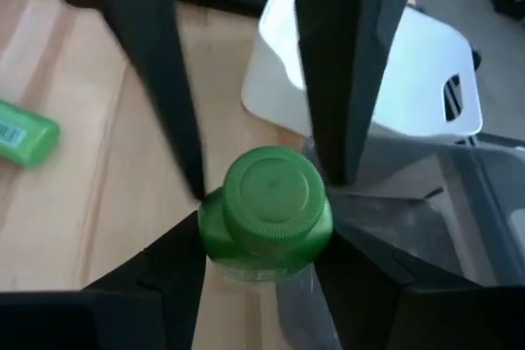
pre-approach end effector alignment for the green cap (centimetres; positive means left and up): (+0.4, +2.1)
